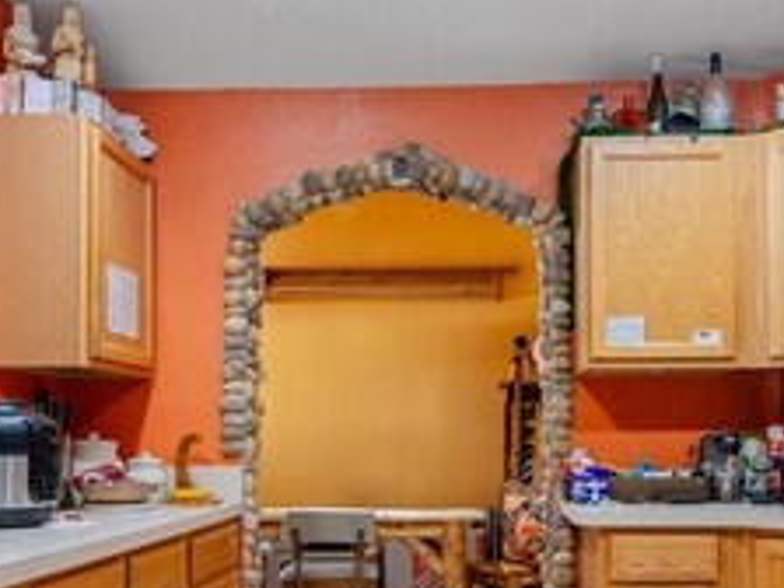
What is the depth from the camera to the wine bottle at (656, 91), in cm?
331.6
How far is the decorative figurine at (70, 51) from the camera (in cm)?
307.4
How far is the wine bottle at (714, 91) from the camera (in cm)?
323.2
